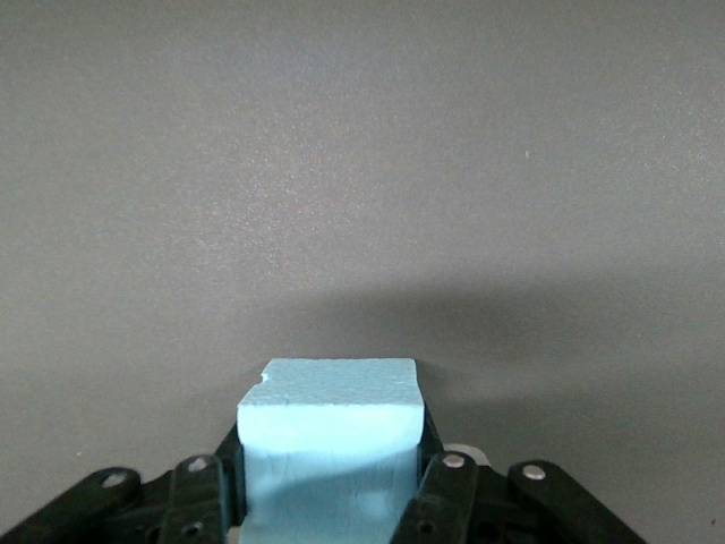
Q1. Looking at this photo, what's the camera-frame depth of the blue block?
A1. 13.3 cm

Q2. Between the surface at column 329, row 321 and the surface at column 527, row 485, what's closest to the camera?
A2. the surface at column 527, row 485

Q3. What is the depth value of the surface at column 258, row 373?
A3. 18.1 cm

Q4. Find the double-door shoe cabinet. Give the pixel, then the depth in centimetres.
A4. I can't find the double-door shoe cabinet in this picture.

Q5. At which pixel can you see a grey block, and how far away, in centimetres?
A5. I'd need a view that shows the grey block, and this one doesn't.

